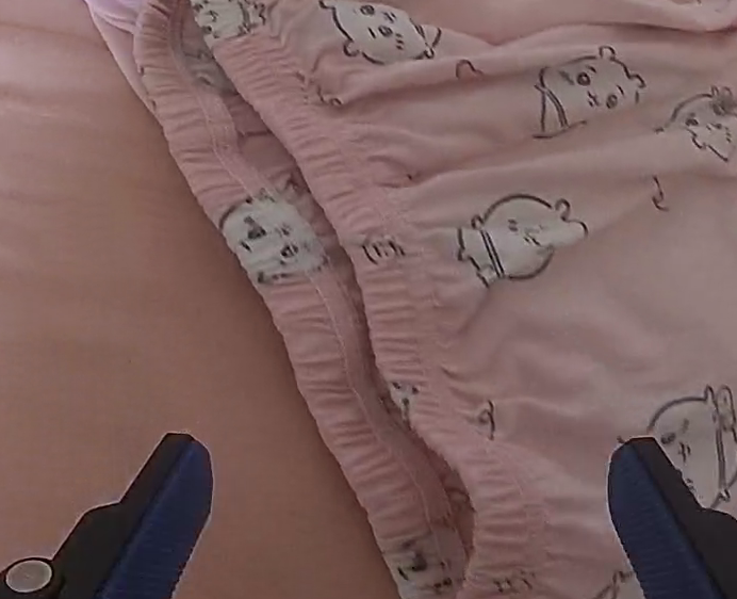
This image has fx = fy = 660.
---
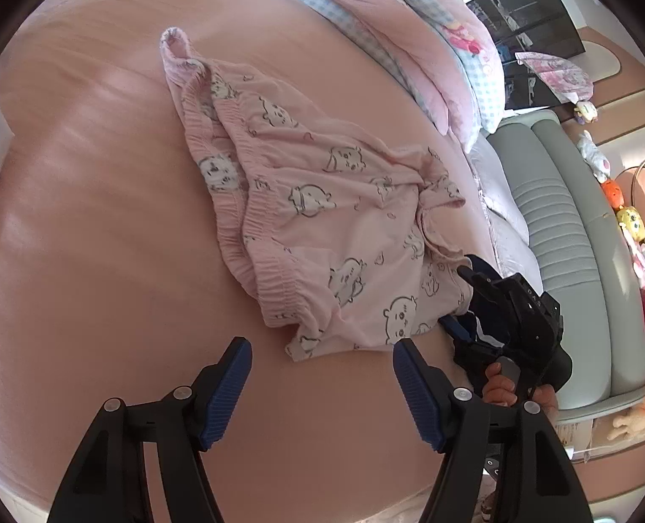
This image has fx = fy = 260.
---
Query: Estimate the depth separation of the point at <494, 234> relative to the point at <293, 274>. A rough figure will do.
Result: 46 cm
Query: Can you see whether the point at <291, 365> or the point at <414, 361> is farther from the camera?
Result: The point at <291, 365>
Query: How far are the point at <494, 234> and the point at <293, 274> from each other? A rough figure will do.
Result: 69 cm
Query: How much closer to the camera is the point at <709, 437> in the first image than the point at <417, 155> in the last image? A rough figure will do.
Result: 9 cm
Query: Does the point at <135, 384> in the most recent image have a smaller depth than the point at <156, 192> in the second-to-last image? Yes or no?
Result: Yes
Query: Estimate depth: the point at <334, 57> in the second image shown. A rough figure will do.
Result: 35 cm
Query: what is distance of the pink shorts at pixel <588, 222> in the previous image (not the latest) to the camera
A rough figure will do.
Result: 18 cm
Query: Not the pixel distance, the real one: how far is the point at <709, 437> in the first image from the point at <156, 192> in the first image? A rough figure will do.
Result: 17 cm
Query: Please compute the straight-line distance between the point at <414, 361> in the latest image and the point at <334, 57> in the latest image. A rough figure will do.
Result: 48 cm
